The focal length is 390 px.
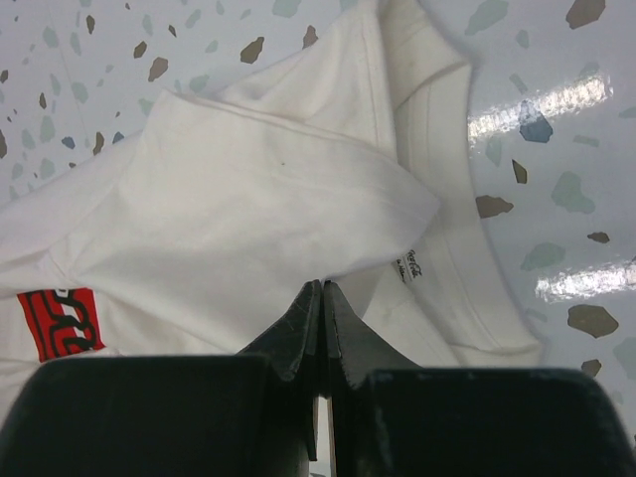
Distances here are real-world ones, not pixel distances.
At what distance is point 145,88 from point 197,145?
83mm

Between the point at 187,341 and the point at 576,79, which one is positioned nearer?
the point at 576,79

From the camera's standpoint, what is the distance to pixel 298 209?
0.208 meters

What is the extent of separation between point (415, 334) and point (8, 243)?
0.332 meters

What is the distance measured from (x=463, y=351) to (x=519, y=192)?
0.296ft

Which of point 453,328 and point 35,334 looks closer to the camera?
point 453,328

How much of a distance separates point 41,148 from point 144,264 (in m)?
0.174

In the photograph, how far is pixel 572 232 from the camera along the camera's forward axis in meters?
0.186

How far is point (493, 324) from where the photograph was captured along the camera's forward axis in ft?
0.680

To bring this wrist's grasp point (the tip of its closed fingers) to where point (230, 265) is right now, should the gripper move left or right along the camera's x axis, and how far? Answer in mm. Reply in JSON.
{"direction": "left", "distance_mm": 54}

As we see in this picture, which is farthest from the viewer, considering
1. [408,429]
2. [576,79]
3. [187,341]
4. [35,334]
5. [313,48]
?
[35,334]

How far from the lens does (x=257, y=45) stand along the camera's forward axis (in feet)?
0.766

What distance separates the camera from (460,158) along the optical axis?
0.200 metres

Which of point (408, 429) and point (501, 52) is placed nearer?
point (408, 429)

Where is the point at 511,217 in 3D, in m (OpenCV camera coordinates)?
(0.093, -0.014, 0.195)

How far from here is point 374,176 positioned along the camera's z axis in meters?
0.189

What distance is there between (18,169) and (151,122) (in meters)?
0.195

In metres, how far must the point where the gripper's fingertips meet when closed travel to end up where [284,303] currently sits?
0.061

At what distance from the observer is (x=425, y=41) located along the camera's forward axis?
0.196 m

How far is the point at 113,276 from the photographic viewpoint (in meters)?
0.258

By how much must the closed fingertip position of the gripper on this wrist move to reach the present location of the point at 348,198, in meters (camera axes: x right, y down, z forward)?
(0.012, -0.041, 0.044)

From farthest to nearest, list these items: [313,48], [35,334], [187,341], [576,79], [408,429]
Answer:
[35,334] → [187,341] → [313,48] → [576,79] → [408,429]

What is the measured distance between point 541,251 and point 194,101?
0.679 ft

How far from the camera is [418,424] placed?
0.030m

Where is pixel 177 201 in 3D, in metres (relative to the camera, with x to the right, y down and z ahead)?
(-0.093, -0.027, 0.244)

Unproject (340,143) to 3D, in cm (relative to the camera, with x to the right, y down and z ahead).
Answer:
(0.7, -5.1, 19.6)

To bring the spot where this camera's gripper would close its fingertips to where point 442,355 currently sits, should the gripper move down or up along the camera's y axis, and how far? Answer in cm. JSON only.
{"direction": "down", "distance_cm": 4.5}
